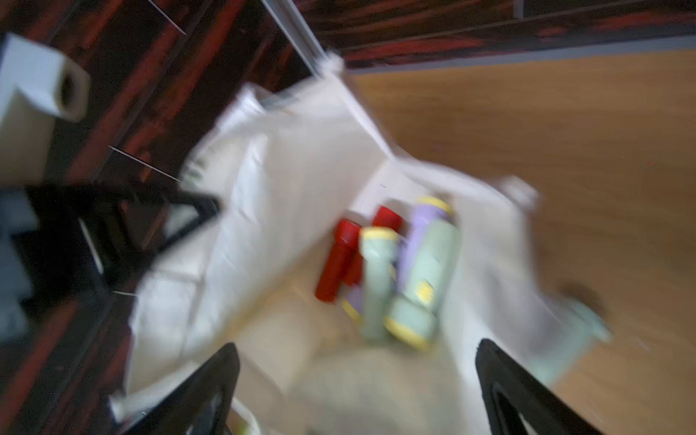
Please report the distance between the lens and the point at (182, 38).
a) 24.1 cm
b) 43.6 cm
b)

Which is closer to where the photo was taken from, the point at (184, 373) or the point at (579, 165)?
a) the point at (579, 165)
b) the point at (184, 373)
b)

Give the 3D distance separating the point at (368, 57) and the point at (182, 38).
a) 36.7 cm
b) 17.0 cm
a)

